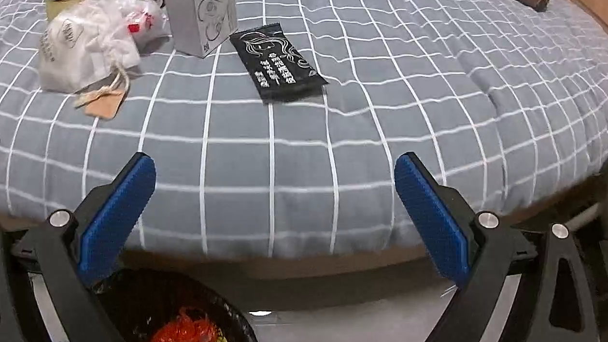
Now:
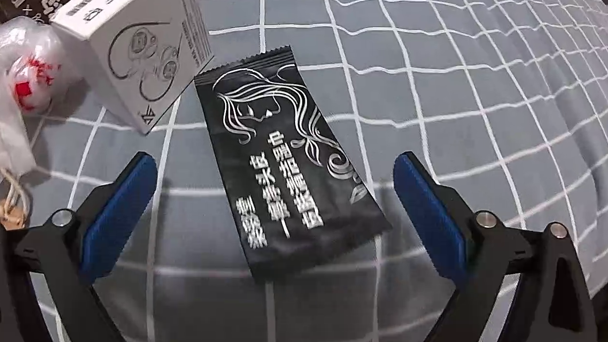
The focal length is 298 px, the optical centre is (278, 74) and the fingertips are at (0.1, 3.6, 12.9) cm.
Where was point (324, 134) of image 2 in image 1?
[296, 53]
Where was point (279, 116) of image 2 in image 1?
[274, 48]
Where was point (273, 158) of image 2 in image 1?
[271, 61]
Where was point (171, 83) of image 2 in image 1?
[218, 35]
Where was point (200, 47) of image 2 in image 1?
[232, 21]
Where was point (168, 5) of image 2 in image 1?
out of view
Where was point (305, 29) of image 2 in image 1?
[287, 18]
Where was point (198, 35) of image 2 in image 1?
[232, 14]
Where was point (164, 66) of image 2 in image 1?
[216, 24]
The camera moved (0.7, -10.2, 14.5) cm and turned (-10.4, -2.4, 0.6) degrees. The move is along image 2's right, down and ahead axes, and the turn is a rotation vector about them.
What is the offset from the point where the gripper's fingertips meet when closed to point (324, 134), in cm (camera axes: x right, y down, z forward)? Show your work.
Same point in image 1: (296, 53)
Lens distortion: small
Corrected for the turn = (296, 53) rotated by (10.4, 2.4, -0.6) degrees = (309, -3)
Shift in y = -3 - 134 = -137 px
Pixels from centre = -3 - 74 = -77 px
Depth = (focal length * move down - pixels from centre * move ahead) / shift = (298 * (-10.2) - (-77) * 14.5) / (-137) = (-3039.6 - (-1116.5)) / (-137) = -1923.1 / (-137) = 14.0 cm
Right of the camera = (x - centre x) * depth / focal length = (324 - 278) * 14.0 / 298 = 2.2 cm
Down from the camera = (y - centre y) * depth / focal length = (134 - 74) * 14.0 / 298 = 2.8 cm
From the fingertips = (right, down, depth) - fingertips = (2.2, 2.8, 14.0) - (0.1, 3.6, 12.9) = (2.1, -0.8, 1.1) cm
Between the fingers? maybe
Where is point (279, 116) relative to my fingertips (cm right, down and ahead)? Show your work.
Same point in image 1: (274, 48)
Lens distortion: small
Corrected for the turn = (274, 48) rotated by (10.4, 2.4, -0.6) degrees = (286, -8)
Shift in y = -8 - 116 = -124 px
Pixels from centre = -8 - 74 = -82 px
Depth = (focal length * move down - pixels from centre * move ahead) / shift = (298 * (-10.2) - (-82) * 14.5) / (-124) = (-3039.6 - (-1189)) / (-124) = -1850.6 / (-124) = 14.9 cm
Right of the camera = (x - centre x) * depth / focal length = (279 - 278) * 14.9 / 298 = 0.1 cm
Down from the camera = (y - centre y) * depth / focal length = (116 - 74) * 14.9 / 298 = 2.1 cm
From the fingertips = (right, down, depth) - fingertips = (0.1, 2.1, 14.9) - (0.1, 3.6, 12.9) = (0.0, -1.5, 2.0) cm
Between the fingers? no
